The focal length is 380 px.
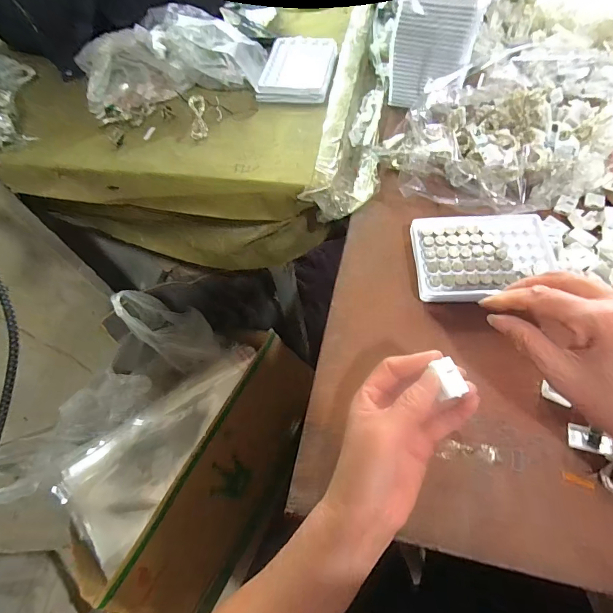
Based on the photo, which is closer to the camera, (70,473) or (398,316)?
(398,316)

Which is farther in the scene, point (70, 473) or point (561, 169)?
point (70, 473)

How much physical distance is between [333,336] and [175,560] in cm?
40.7

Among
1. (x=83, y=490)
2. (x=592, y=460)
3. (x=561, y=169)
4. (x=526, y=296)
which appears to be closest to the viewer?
(x=526, y=296)

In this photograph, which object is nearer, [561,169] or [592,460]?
[592,460]

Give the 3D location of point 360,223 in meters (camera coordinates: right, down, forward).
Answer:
(0.064, -0.098, 0.442)

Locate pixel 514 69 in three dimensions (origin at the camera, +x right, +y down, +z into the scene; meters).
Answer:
(0.307, -0.350, 0.556)

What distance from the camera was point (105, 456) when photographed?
626 mm

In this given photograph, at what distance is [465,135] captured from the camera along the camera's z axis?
1.459 feet

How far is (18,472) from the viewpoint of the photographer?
23.16 inches

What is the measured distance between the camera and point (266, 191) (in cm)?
44.2

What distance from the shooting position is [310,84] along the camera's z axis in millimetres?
504

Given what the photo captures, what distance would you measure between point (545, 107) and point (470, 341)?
1.000 feet

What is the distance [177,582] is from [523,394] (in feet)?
1.661

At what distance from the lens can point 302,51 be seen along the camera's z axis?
548mm

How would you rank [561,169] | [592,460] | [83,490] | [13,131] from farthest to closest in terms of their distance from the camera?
[83,490] → [13,131] → [561,169] → [592,460]

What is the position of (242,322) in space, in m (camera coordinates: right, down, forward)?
(-0.141, 0.034, 0.825)

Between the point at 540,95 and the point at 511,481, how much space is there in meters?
0.425

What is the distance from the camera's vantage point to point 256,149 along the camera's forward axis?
1.538 feet

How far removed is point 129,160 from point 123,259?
0.704m

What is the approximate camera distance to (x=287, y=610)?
23.6 centimetres

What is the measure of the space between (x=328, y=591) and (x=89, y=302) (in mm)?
678

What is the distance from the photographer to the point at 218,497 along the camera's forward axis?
0.560 metres
